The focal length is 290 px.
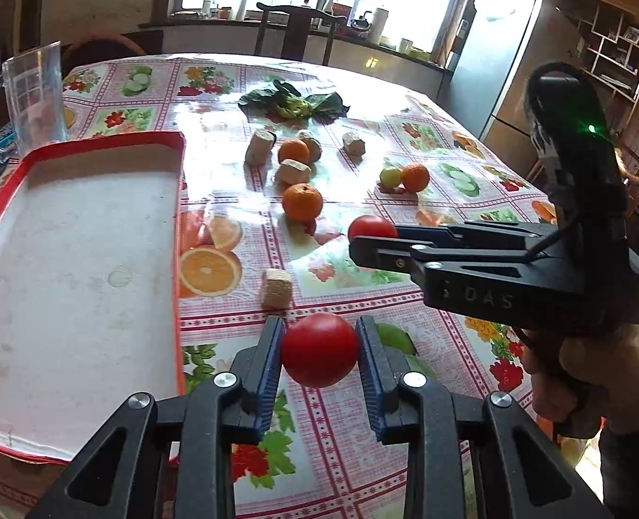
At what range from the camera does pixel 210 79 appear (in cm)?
40.3

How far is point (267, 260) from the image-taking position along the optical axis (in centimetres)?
21.7

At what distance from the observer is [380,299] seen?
0.217 metres

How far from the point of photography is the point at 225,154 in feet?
1.000

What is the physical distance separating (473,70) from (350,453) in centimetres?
192.9

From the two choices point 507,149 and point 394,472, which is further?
point 507,149

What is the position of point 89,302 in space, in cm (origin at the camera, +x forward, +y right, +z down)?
(15.0, -15.4, 3.1)

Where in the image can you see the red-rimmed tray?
(172, 241)

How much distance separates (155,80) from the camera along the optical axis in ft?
1.186

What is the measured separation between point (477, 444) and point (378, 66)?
188.2cm

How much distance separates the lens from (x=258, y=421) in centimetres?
7.1

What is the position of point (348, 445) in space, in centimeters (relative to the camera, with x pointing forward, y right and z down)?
(13.9, 1.6, 10.4)

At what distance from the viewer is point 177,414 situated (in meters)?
0.068

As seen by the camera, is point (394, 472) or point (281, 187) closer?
point (394, 472)

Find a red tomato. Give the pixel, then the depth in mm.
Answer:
(319, 349), 101 mm

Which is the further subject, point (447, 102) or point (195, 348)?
point (447, 102)

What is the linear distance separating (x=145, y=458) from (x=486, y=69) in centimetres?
187.9

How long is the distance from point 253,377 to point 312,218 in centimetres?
18.1

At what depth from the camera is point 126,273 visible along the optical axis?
0.174 meters
